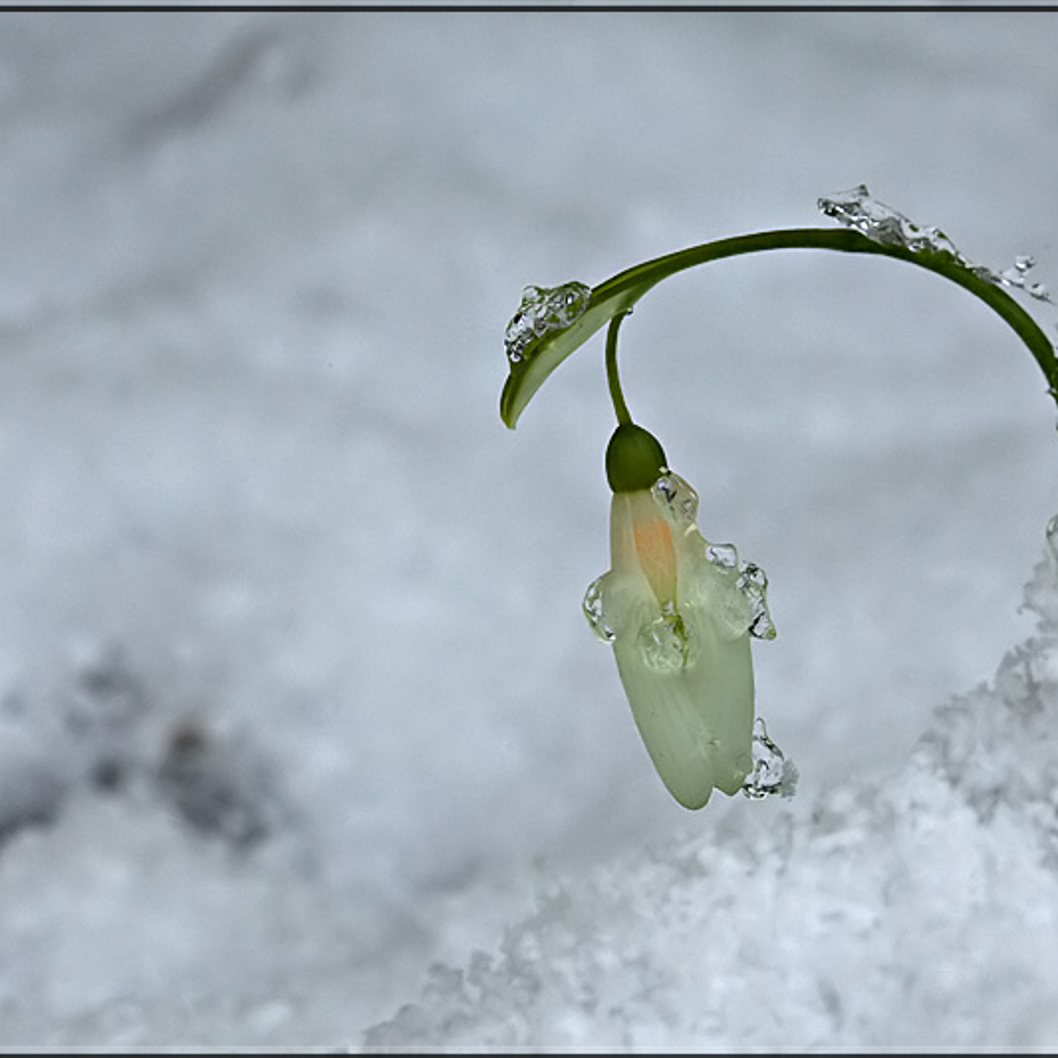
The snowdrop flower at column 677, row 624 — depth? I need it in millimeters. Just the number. 160
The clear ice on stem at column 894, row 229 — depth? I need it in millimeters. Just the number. 157
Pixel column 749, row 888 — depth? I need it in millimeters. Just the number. 162
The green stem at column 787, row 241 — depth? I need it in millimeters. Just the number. 157
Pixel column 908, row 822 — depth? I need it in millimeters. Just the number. 158
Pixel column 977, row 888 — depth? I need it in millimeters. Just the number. 153
